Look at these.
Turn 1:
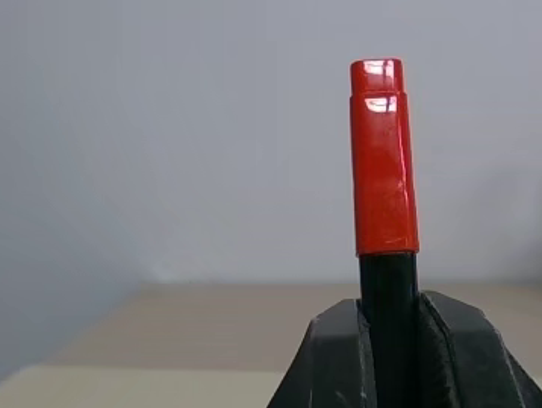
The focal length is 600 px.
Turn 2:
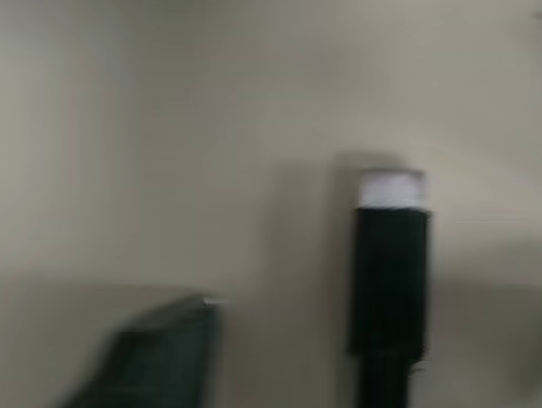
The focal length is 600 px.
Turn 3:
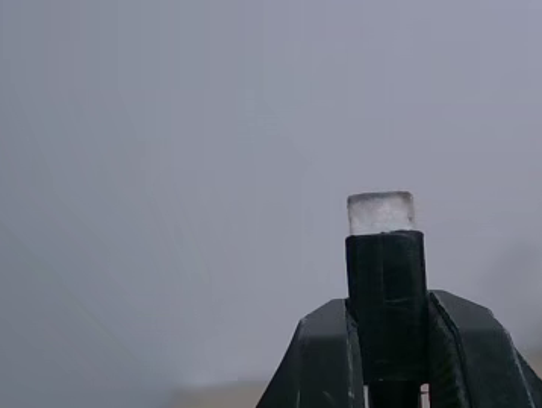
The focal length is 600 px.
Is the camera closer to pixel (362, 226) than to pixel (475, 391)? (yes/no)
No.
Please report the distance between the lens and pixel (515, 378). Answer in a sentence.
Pixel (515, 378) appears at a camera distance of 0.068m.
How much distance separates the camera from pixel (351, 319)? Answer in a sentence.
The distance from the camera to pixel (351, 319) is 0.095m.
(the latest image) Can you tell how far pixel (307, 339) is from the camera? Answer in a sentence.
Relative to the camera, pixel (307, 339) sits at a depth of 0.085m.
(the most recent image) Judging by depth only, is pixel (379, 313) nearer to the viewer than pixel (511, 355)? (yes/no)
No.
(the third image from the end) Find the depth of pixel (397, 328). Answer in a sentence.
Pixel (397, 328) lies at roughly 0.089m from the camera.
